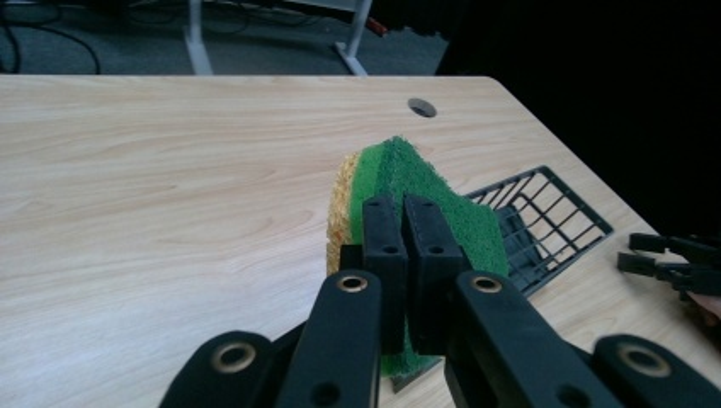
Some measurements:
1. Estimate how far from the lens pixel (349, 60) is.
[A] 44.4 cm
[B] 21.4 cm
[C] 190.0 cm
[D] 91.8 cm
C
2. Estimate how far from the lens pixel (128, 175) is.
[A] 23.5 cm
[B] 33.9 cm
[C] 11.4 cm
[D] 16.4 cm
B
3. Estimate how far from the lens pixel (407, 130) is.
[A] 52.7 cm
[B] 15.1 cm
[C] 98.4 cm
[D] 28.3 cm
A
